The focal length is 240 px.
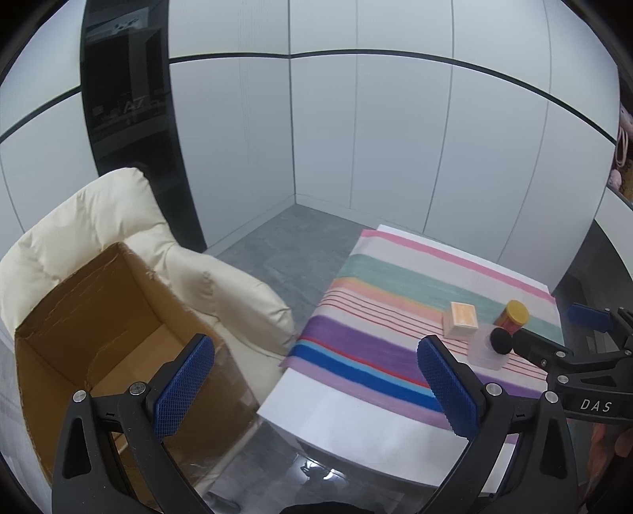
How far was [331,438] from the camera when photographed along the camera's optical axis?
0.261 m

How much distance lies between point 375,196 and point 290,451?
1.269 m

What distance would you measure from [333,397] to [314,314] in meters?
0.162

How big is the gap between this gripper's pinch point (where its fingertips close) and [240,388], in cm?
16.4

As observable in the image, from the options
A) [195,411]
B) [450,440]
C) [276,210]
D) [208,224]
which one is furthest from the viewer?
[276,210]

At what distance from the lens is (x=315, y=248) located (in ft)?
4.232

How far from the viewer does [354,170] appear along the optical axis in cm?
127.5

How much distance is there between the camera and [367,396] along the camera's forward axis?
12.01 inches

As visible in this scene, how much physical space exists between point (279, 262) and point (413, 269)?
2.661 ft

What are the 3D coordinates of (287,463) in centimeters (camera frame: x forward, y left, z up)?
(54.2, 8.1, -57.9)

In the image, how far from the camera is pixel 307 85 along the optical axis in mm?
1082

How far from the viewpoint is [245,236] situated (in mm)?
1385

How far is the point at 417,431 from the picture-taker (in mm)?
256

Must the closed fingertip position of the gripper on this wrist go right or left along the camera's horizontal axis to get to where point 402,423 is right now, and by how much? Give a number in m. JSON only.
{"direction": "right", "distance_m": 0.122}

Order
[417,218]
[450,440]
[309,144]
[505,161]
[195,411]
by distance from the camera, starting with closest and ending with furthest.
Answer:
[195,411]
[450,440]
[505,161]
[417,218]
[309,144]

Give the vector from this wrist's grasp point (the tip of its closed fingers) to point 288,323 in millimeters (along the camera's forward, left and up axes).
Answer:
(246, 42, -54)

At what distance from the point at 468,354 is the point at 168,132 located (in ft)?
3.833

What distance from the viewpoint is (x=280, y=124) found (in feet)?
4.037

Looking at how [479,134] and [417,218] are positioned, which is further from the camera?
[417,218]

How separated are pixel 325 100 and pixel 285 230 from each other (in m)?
0.798

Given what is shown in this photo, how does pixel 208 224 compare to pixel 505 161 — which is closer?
pixel 505 161

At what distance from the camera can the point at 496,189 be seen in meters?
0.864

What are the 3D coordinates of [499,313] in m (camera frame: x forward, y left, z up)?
(0.397, -0.391, -0.098)

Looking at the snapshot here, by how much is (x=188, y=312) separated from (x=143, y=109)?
2.970 ft

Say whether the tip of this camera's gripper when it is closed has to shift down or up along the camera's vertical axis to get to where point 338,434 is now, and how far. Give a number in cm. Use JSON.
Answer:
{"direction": "down", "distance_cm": 18.6}

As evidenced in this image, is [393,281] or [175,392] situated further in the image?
[393,281]

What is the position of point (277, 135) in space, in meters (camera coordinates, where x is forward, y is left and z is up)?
(1.258, 0.218, 0.771)
